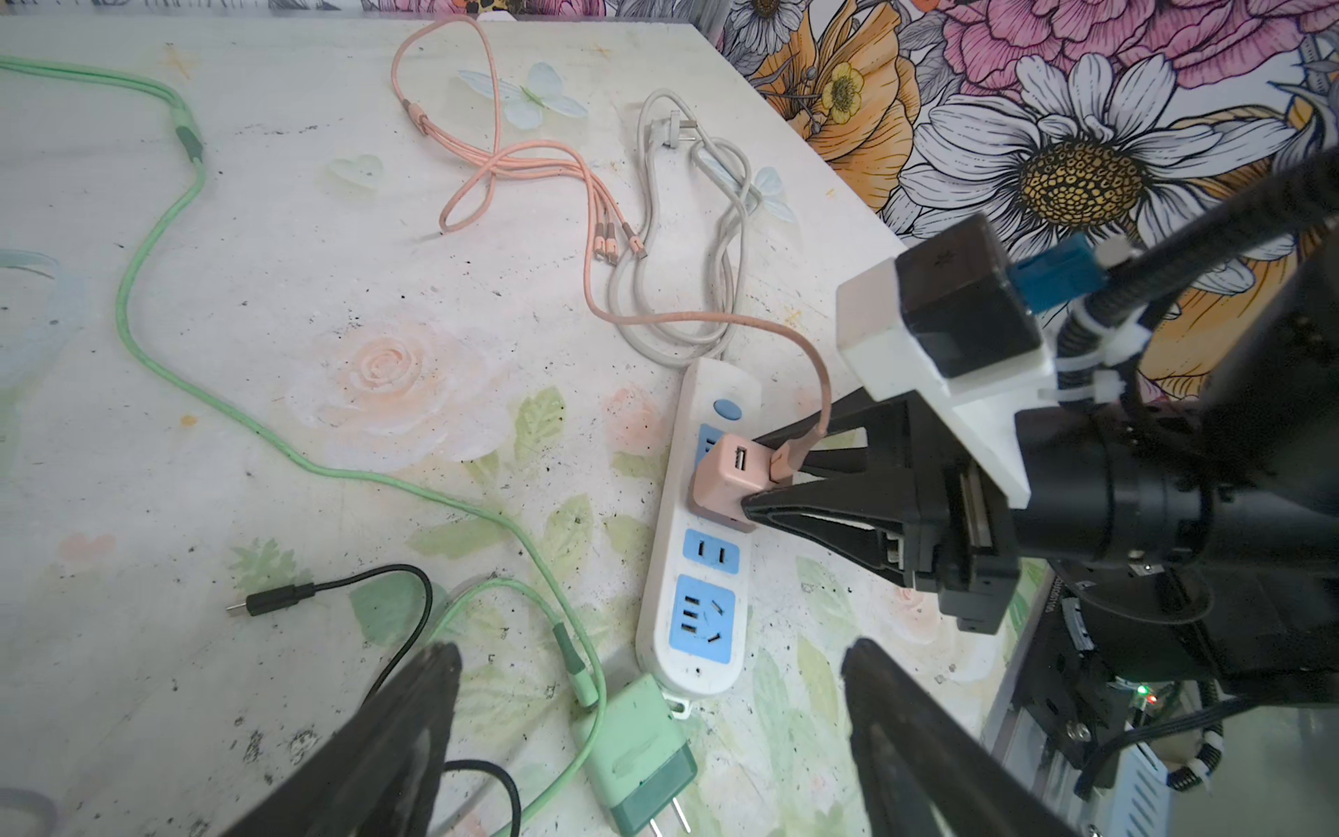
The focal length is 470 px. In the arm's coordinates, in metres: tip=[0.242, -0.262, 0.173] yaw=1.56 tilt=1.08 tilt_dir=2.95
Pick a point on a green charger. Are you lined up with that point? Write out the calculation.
Green charger: at (637, 747)
Where the gripper would land, going straight down: (535, 711)
Error right in the image ≈ 0.043 m
Error up in the image ≈ -0.013 m
Image right, in the arm's axes = (cos(yaw), sin(yaw)) = (cos(1.56), sin(1.56)) = (0.011, 1.000)
Image up, in the arm's axes = (-sin(yaw), cos(yaw)) = (-1.000, 0.011)
Move = error right · image right + error up · image up = 0.043 · (0.011, 1.000) + (-0.013) · (-1.000, 0.011) = (0.013, 0.043) m
Goal = tip + move = (0.242, -0.262) + (0.013, 0.043) = (0.255, -0.219) m
Distance to move = √(0.013² + 0.043²) = 0.045 m
Lined up (within 0.02 m)? 0.045 ≥ 0.02, so no
